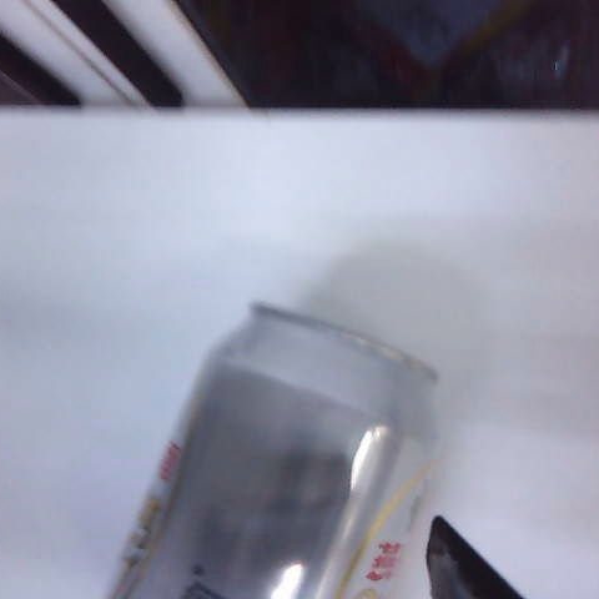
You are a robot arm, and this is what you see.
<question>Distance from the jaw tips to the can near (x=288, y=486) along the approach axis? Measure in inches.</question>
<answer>0.8 in</answer>
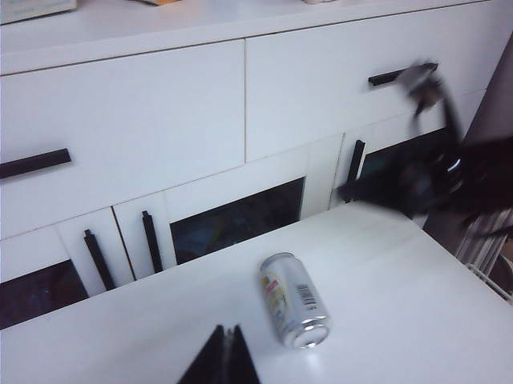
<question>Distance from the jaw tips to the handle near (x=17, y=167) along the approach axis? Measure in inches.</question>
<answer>11.0 in</answer>
